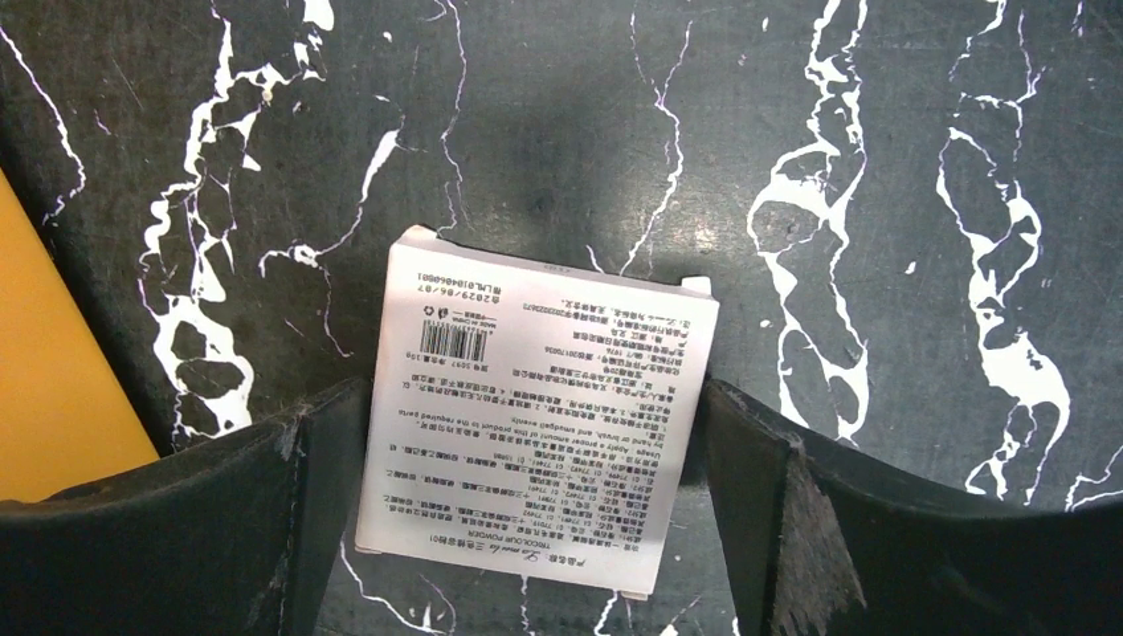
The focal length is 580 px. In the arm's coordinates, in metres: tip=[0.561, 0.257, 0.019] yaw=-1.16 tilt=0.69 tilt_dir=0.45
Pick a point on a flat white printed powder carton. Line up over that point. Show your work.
Flat white printed powder carton: pixel (537, 424)
Going straight down, the gripper lands at: (532, 391)
Offset right in the image: about 0.002 m
Offset up in the image: about -0.004 m
Image right, in the arm's axes = (cos(yaw), sin(yaw)) = (cos(-1.16), sin(-1.16)) = (0.399, -0.917)
Image up, in the arm's axes = (-sin(yaw), cos(yaw)) = (0.917, 0.399)
Move = offset right * image right + offset up * image up = 0.002 * (0.399, -0.917) + (-0.004) * (0.917, 0.399) = (-0.003, -0.003) m
Target = tip + move = (0.561, 0.257) + (-0.003, -0.003) = (0.558, 0.254) m
Length of the move = sqrt((-0.003)^2 + (-0.003)^2) = 0.004 m
Lined up before moving (within 0.02 m)? 0.004 < 0.02, so yes
